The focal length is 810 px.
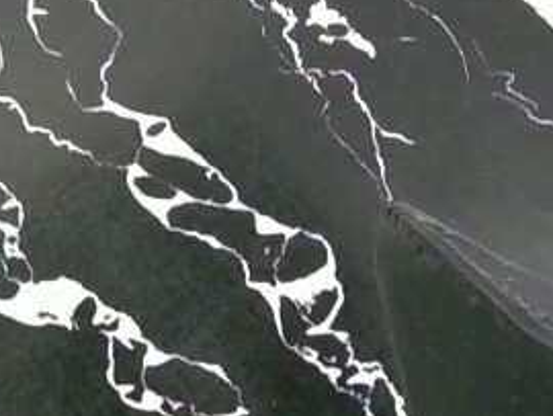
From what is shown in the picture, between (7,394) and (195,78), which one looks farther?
(195,78)

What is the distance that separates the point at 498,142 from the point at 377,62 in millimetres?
44

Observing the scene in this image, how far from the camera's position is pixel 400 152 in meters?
0.251

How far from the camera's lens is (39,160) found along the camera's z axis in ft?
0.839

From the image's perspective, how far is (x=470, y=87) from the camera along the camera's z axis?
256 mm

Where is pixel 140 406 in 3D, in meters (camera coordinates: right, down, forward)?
(-0.039, 0.056, 0.233)

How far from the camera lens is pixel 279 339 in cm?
23.7

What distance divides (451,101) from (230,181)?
73mm

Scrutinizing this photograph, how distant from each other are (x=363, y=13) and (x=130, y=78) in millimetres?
80

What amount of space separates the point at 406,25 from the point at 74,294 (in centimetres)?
13.6

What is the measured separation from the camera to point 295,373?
0.234 m

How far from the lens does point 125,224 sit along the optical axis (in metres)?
0.248

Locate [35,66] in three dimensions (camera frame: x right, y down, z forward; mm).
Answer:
(-83, -48, 265)

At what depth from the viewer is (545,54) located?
0.258m

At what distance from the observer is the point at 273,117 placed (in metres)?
0.256

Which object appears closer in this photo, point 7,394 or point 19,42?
point 7,394

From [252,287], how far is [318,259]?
0.021 metres

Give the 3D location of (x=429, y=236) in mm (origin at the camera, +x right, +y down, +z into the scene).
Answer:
(23, 4, 129)

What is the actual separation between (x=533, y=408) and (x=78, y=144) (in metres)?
0.192

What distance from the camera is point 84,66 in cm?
26.5
